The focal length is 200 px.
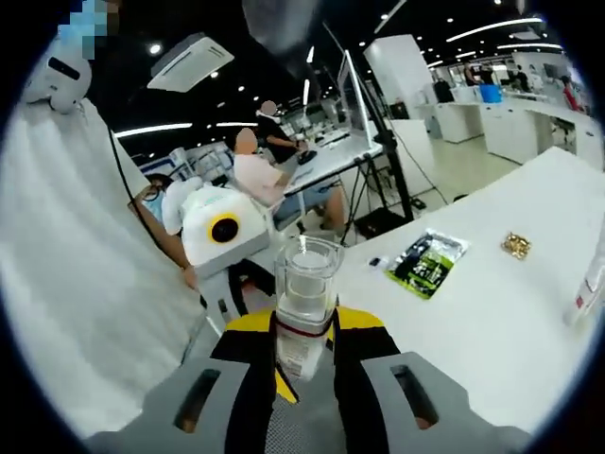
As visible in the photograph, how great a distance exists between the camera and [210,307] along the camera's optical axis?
14.0 centimetres

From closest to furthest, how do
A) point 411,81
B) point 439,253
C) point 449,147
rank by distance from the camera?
1. point 439,253
2. point 449,147
3. point 411,81

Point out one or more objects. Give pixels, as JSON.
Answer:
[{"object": "table", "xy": [473, 313]}]

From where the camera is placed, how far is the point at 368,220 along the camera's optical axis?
173.0 cm

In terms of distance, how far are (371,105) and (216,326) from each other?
647mm

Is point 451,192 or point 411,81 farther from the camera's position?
point 411,81

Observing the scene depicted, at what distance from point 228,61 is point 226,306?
3083mm

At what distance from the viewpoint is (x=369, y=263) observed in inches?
15.37

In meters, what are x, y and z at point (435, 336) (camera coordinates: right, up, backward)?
(0.180, -0.156, -0.199)

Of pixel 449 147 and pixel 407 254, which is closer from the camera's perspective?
pixel 407 254

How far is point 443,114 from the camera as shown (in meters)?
2.423

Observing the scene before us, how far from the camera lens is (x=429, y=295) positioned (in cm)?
25.7

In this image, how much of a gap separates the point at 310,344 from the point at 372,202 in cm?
188.7

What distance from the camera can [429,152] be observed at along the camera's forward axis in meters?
1.619

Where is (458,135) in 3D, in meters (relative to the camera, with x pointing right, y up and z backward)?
(2.639, 1.501, -2.430)

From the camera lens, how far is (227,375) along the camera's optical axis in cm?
4.7

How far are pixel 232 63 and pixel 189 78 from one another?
0.910 meters

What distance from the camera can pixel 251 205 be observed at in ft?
0.491
